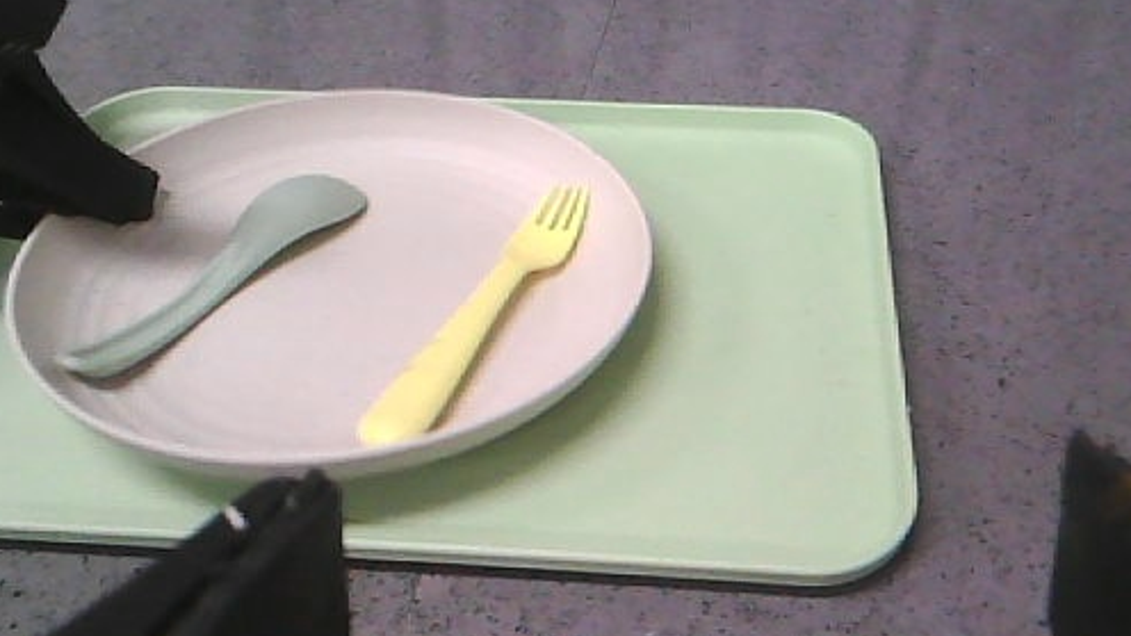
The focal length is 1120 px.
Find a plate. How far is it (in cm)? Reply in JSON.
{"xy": [263, 393], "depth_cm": 40.2}
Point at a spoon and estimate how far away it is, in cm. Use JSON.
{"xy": [299, 206], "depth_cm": 47.4}
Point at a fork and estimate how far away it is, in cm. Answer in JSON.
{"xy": [411, 404], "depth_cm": 38.6}
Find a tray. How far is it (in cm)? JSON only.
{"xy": [735, 445], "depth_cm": 38.0}
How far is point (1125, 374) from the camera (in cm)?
40.9
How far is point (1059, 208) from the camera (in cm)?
49.3
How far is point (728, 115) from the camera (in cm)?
53.9
